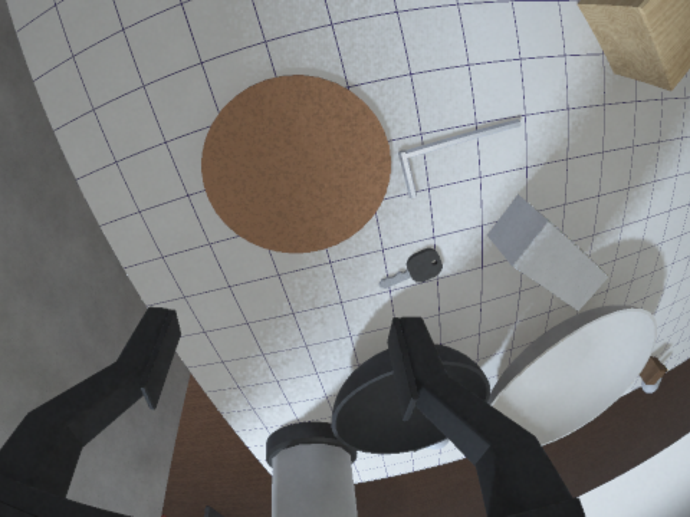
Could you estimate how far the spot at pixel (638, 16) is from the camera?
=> Around 11.7 cm.
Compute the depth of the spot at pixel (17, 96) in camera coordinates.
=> About 30.3 cm from the camera.
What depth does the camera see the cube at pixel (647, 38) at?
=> About 12.3 cm from the camera.
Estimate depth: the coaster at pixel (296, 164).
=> About 18.8 cm from the camera.
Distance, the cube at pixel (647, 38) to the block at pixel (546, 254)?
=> It comes to 13.6 cm.
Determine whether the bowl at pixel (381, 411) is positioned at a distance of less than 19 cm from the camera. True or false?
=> False.
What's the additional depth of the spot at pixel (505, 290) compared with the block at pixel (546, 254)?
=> The spot at pixel (505, 290) sits 6.0 cm further back.
